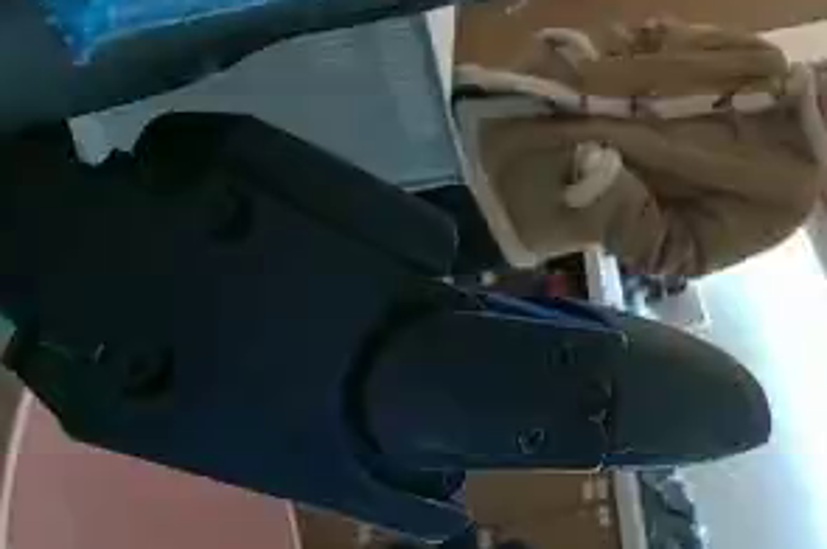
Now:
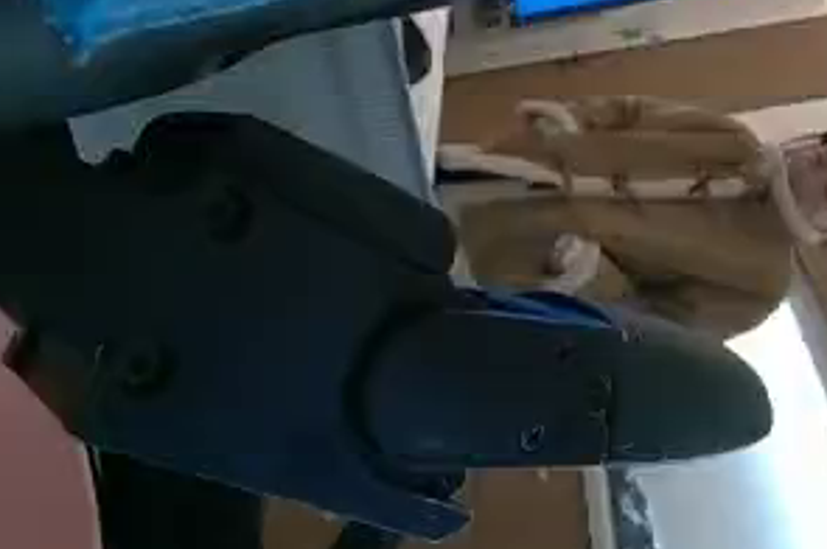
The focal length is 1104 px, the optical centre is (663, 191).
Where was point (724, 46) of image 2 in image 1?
out of view
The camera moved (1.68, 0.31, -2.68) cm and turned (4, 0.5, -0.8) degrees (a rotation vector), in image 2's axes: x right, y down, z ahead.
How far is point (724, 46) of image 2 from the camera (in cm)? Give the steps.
Same point in image 1: out of view, so can't triangulate
Depth by eye ≈ 505.4 cm
